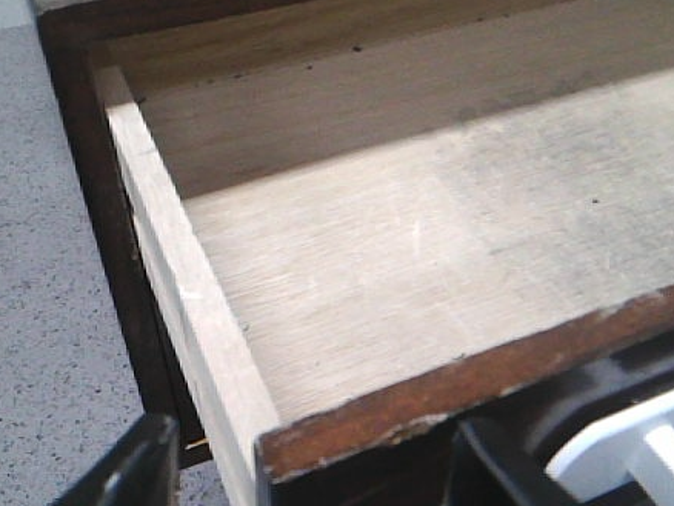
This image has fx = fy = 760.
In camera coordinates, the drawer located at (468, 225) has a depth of 10.3 in.
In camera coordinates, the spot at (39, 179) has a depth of 19.6 in.
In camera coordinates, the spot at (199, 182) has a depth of 10.5 in.
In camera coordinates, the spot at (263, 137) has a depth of 11.2 in.
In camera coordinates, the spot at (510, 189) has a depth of 10.9 in.
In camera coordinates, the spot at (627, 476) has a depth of 6.3 in.
